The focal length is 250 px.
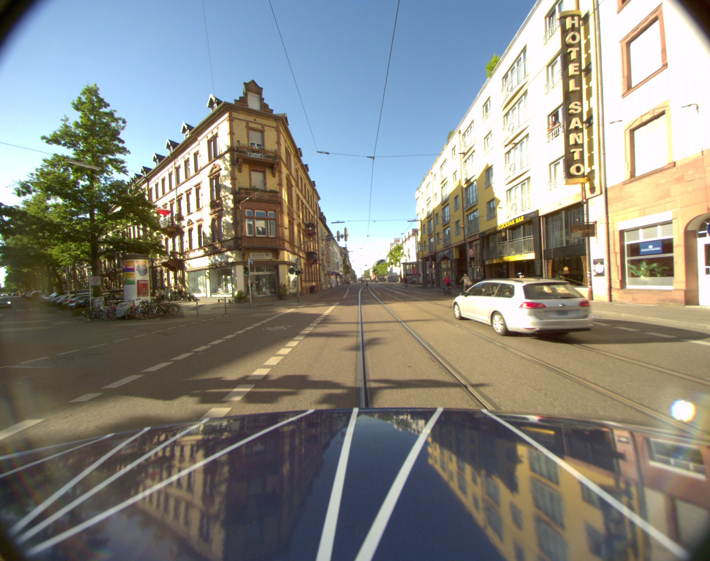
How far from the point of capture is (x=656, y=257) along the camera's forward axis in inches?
379

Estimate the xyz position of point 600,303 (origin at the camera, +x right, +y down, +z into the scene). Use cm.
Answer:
(429, 36, 439)

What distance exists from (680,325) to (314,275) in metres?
33.9

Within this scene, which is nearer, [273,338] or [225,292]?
[273,338]

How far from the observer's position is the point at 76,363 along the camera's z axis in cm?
608

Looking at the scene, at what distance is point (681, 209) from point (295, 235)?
82.3ft

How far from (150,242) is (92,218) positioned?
181 inches

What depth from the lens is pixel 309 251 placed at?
114 feet

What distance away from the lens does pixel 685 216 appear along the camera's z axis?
850cm

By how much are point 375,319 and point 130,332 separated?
10.5 metres

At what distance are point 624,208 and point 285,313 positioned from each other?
16.4m

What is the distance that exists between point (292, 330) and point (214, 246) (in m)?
18.5

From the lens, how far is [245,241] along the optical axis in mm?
20093

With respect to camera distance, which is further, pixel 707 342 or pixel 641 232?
pixel 641 232

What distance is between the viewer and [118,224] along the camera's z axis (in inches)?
901

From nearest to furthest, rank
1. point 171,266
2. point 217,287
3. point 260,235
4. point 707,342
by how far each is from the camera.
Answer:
point 707,342
point 260,235
point 217,287
point 171,266

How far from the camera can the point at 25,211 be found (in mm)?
17099

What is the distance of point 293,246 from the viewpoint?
25.6 meters

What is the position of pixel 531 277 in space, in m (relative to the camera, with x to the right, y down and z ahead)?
(13.81, -0.49, 19.70)

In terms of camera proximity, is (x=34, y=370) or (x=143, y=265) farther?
(x=143, y=265)

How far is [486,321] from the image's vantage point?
22.4 ft

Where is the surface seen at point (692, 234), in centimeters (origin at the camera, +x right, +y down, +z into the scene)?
(1161, -168, 860)

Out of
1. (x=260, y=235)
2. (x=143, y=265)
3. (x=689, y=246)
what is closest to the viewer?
(x=689, y=246)
